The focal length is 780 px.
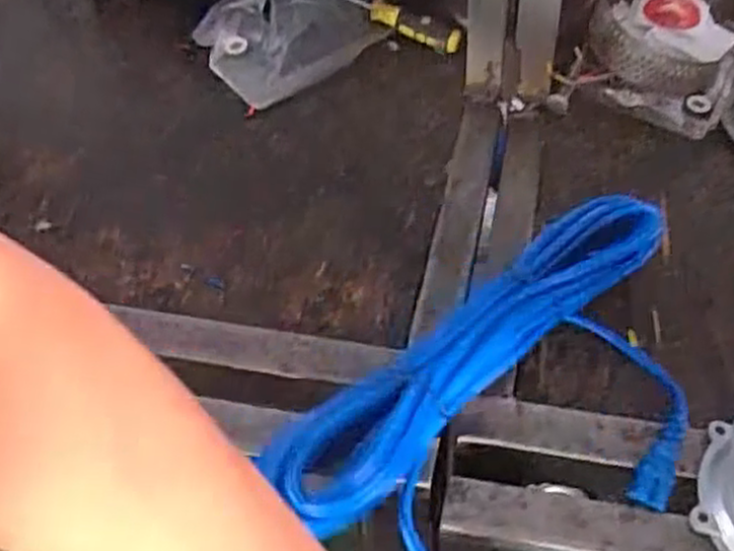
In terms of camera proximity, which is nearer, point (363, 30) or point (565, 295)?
point (565, 295)

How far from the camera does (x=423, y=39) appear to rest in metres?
0.822

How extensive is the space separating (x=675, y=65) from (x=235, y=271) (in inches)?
18.21

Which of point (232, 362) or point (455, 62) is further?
point (455, 62)

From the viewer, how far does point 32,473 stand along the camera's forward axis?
0.309 metres

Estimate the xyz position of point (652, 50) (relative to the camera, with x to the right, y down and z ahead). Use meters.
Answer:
(0.276, -0.218, 0.728)

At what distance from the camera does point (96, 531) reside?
0.317 meters

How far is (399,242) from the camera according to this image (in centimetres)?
67.7

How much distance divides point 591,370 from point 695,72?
34.9 centimetres

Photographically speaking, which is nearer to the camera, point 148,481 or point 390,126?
point 148,481

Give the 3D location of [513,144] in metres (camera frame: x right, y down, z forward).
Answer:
(0.144, -0.129, 0.757)

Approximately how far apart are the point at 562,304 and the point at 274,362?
0.718 ft

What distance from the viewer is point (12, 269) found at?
308 mm

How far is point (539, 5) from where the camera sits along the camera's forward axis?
0.686 meters

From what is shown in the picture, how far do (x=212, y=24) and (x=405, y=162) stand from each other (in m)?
0.269

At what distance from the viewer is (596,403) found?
565 mm

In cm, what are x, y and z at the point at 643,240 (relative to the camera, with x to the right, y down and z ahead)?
(20.9, -2.6, 57.9)

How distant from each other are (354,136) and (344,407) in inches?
13.32

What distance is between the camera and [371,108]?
80.0 cm

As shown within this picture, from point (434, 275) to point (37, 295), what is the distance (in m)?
0.379

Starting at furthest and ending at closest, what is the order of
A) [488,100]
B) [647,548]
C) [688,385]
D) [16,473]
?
[488,100] > [688,385] > [647,548] > [16,473]

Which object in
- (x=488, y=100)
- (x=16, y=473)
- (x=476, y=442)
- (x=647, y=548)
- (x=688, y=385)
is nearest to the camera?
(x=16, y=473)

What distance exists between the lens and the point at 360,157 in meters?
0.770
